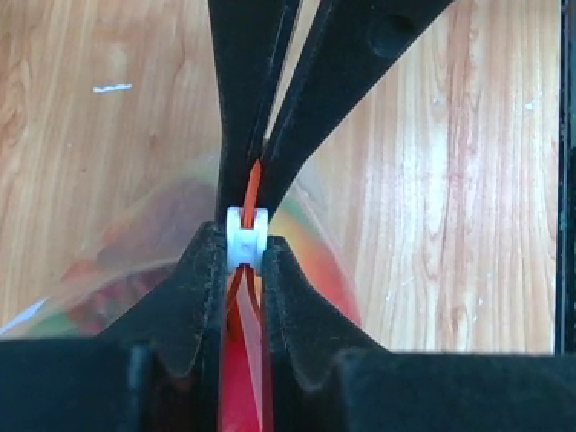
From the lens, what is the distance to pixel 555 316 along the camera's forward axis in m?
0.376

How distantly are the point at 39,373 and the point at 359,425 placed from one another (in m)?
0.018

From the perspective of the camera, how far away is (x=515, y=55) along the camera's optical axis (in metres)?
0.393

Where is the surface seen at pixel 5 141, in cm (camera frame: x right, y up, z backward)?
(-19.2, 5.0, -39.1)

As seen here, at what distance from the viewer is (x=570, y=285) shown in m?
0.377

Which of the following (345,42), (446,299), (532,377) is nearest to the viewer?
(532,377)

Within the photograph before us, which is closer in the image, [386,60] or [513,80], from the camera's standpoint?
[386,60]

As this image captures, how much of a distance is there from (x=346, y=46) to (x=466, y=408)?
0.085 meters

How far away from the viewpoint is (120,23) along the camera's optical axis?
1.308 ft

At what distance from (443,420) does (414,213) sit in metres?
0.357

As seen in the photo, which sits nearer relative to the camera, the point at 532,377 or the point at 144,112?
the point at 532,377

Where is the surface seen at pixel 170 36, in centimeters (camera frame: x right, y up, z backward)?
(-8.0, 12.3, -39.7)

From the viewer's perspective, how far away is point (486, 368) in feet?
0.115

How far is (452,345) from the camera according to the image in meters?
0.374

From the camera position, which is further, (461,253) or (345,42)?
(461,253)

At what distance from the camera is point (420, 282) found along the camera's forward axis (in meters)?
0.378

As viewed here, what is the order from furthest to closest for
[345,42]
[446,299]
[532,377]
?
[446,299]
[345,42]
[532,377]

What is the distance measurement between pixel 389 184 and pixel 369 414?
0.358 m

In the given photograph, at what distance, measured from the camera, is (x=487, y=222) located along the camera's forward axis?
38.1 centimetres

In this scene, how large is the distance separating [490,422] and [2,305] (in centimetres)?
40.0

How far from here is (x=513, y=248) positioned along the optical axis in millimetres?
379

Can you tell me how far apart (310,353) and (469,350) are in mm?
321

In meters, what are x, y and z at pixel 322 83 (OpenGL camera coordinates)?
(0.007, 0.026, -0.115)
